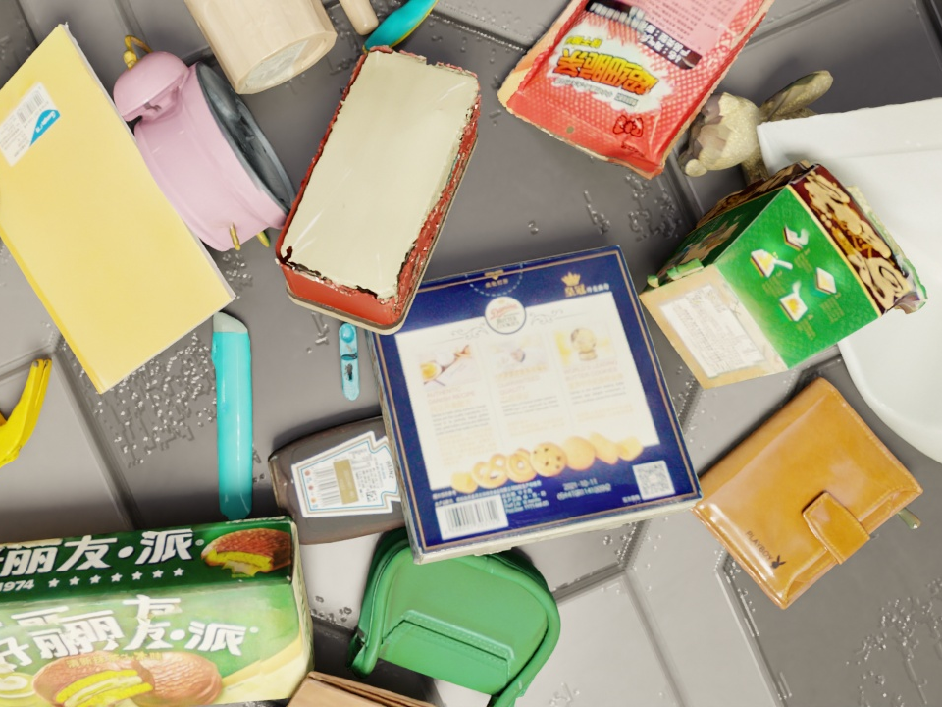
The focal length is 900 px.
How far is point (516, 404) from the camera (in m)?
0.57
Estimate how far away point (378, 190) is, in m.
0.54
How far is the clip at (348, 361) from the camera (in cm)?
64.0
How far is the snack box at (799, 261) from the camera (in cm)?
57.4
